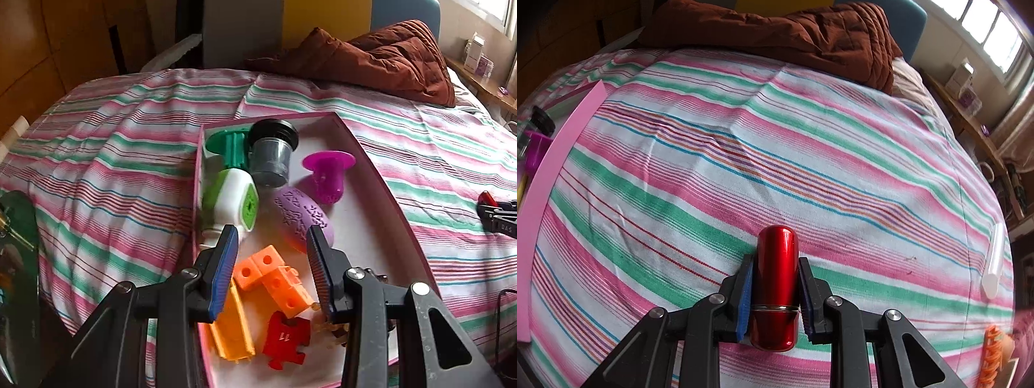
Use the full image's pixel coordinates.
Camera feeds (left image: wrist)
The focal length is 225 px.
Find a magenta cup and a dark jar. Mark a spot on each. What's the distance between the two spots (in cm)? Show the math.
Magenta cup: pixel (328, 174), depth: about 21.6 cm
Dark jar: pixel (271, 156), depth: about 21.8 cm
Offset in the image plane: about 5.8 cm
Depth offset = 21.8 - 21.6 = 0.2 cm
Distance = sqrt(offset in the image plane^2 + depth offset^2) = sqrt(5.8^2 + 0.2^2) = 5.8 cm
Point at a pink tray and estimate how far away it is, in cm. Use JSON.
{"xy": [363, 204], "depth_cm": 22.6}
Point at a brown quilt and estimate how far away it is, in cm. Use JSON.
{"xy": [387, 61], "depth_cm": 39.6}
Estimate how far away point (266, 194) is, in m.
0.222
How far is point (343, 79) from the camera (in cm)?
42.1
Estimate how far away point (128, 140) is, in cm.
31.2
